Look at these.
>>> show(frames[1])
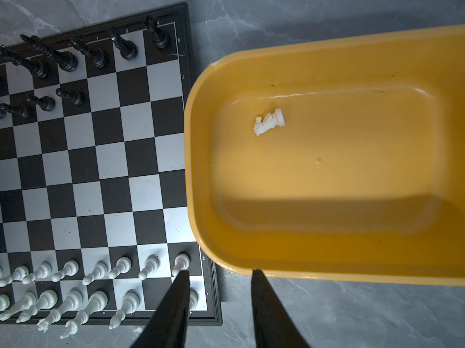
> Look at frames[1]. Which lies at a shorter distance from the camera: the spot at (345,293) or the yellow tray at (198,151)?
I'd say the yellow tray at (198,151).
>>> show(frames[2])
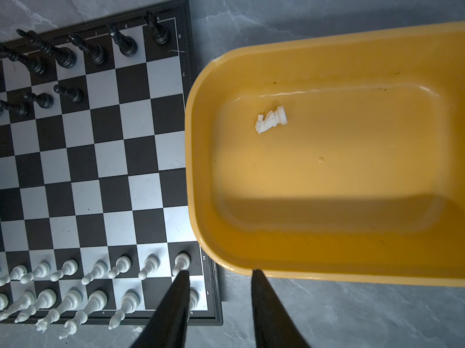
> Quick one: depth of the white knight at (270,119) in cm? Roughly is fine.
Roughly 20 centimeters.
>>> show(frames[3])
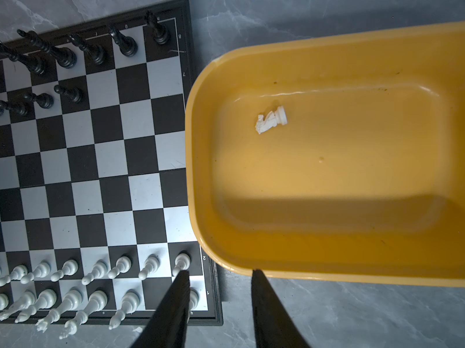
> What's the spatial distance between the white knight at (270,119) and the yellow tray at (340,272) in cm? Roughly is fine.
Looks like 13 centimeters.
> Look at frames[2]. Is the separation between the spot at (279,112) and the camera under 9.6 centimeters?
no
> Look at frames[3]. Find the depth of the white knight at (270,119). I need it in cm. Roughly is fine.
About 20 centimeters from the camera.
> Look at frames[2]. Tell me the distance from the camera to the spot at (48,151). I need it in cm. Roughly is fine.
That's 21 centimeters.
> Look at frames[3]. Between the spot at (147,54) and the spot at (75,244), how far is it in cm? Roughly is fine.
It comes to 22 centimeters.
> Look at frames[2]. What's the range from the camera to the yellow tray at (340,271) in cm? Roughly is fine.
Close to 15 centimeters.
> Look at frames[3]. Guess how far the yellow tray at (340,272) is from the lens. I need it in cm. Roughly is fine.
Looks like 15 centimeters.
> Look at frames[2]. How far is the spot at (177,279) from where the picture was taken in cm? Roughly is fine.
The camera is 9 centimeters from the spot at (177,279).
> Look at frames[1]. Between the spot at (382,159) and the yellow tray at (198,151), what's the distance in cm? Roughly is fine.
18 centimeters or so.
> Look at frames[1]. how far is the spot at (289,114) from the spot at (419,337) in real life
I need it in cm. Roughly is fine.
Straight line: 25 centimeters.
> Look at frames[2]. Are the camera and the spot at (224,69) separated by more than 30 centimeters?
no
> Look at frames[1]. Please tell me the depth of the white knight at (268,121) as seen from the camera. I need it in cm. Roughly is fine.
20 centimeters, roughly.
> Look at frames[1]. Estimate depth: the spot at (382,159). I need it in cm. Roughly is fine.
I'd estimate 20 centimeters.
